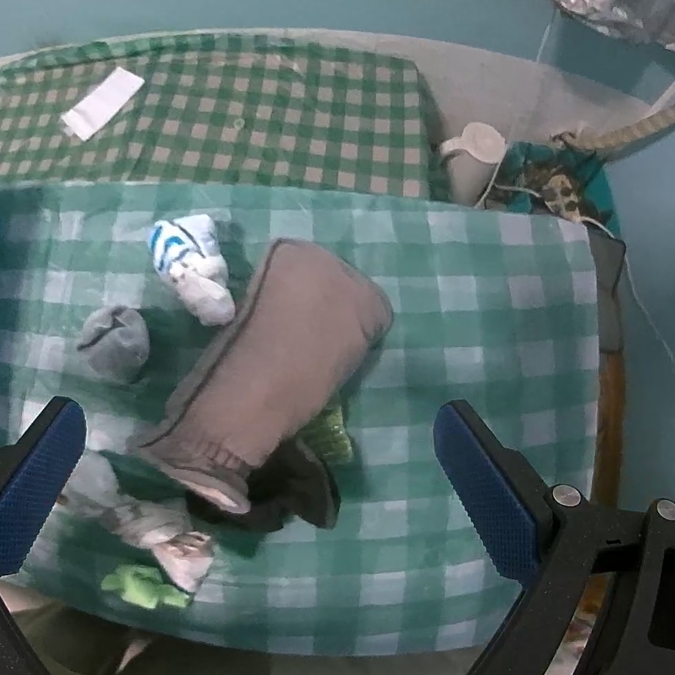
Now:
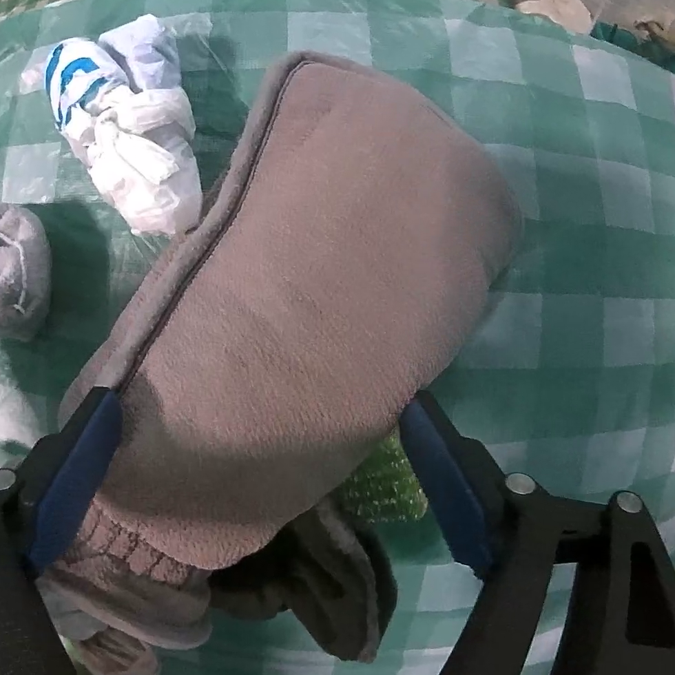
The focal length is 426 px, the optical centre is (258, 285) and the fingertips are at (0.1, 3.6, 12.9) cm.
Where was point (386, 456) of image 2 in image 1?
[329, 430]
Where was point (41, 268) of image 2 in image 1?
[147, 341]
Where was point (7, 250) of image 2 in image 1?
[131, 329]
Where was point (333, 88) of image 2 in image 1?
[294, 257]
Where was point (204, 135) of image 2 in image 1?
[230, 278]
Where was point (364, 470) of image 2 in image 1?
[317, 437]
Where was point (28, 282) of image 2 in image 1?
[143, 346]
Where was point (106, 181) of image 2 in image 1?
[193, 297]
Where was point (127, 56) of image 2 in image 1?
[195, 237]
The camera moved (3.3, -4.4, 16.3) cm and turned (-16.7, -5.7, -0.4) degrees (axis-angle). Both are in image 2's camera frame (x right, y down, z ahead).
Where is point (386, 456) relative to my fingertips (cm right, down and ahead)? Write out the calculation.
In image 1: (329, 430)
Lens distortion: noticeable, but triangulation still works here
Corrected for the turn = (329, 430) rotated by (16.7, 5.7, 0.4) degrees = (368, 303)
Shift in y = 303 − 456 = -153 px
Pixels from centre = 303 − 285 = 18 px
Depth = (focal length × move down − pixels from centre × move ahead) / shift = (426 × (-4.4) − 18 × 16.3) / (-153) = (-1874.4 − 293.4) / (-153) = -2167.8 / (-153) = 14.2 cm
Right of the camera ≈ 4.7 cm
Down from the camera ≈ 6.2 cm
From the fingertips = (right, down, depth) − fingertips = (4.7, 6.2, 14.2) − (0.1, 3.6, 12.9) = (4.6, 2.6, 1.3) cm
Would the fingertips close on that exact spot? no
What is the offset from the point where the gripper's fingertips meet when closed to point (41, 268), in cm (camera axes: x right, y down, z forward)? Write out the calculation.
In image 1: (147, 341)
Lens distortion: too large to triangulate
Estimated depth ≈ 14.8 cm
Right of the camera ≈ -8.3 cm
Down from the camera ≈ -0.6 cm
From the fingertips = (right, down, depth) − fingertips = (-8.3, -0.6, 14.8) − (0.1, 3.6, 12.9) = (-8.4, -4.2, 1.9) cm
Would the fingertips close on that exact spot? no
